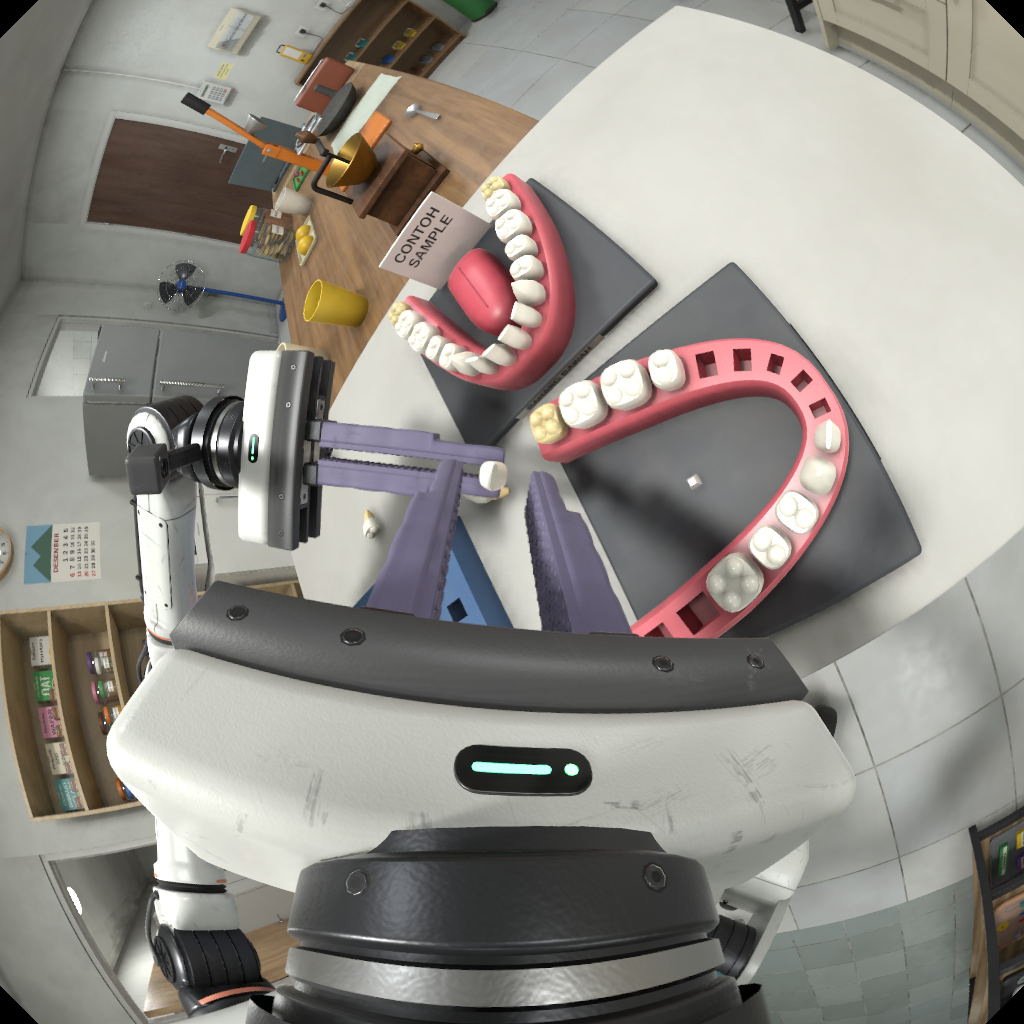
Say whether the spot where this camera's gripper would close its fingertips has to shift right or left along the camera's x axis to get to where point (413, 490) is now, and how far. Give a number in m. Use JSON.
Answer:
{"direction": "left", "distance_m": 0.052}

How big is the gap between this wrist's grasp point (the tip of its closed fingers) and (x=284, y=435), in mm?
142

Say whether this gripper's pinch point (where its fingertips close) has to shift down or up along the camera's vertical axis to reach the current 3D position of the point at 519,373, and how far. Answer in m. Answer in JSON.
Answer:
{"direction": "up", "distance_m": 0.105}

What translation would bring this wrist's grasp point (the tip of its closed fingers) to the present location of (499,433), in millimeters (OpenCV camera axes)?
(-3, -63, 189)

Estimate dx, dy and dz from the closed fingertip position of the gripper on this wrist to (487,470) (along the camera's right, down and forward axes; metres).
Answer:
(-0.005, -0.011, 0.022)

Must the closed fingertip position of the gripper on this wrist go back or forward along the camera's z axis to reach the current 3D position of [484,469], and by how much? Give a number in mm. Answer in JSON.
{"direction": "forward", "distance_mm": 25}

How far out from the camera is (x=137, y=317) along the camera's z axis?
207.1 centimetres

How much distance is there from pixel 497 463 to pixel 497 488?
14mm

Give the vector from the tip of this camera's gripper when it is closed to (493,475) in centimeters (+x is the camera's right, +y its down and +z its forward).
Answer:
(-0.1, -0.8, 1.6)

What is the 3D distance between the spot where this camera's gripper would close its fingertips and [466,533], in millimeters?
240

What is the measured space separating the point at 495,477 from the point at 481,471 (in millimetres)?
16

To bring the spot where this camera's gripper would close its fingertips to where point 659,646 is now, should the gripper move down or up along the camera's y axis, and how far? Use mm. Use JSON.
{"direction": "down", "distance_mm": 39}

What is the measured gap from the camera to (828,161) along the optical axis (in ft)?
0.588

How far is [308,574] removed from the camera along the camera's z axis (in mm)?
741

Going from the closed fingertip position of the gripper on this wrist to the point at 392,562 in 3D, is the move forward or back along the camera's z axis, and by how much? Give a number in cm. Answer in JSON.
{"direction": "back", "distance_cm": 9.6}

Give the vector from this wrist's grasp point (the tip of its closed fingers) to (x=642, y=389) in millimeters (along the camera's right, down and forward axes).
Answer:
(90, -65, 40)

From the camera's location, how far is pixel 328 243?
0.770 m

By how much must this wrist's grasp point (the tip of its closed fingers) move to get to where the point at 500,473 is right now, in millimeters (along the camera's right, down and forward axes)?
(2, -9, 21)

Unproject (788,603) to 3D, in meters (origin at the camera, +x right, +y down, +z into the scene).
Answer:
(0.185, 0.061, 0.235)

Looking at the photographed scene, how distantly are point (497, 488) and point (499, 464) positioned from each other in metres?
0.013
